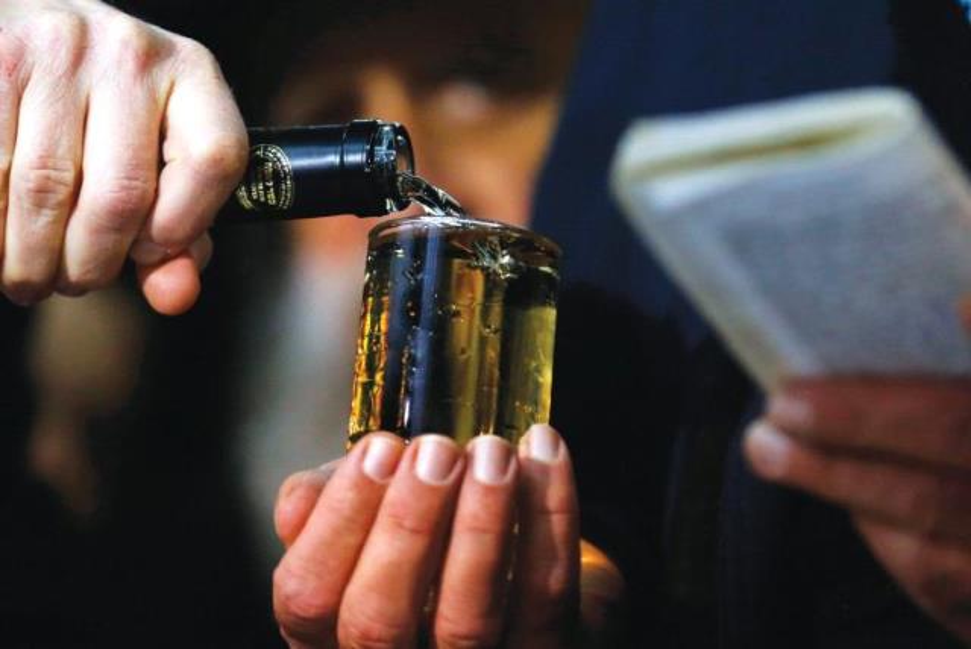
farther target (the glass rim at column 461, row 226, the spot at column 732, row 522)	spot at column 732, row 522
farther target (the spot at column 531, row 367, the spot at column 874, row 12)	spot at column 874, row 12
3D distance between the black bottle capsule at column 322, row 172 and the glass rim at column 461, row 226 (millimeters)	53
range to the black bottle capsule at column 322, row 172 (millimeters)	387
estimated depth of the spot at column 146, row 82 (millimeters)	390
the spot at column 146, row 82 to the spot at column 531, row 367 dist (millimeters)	150
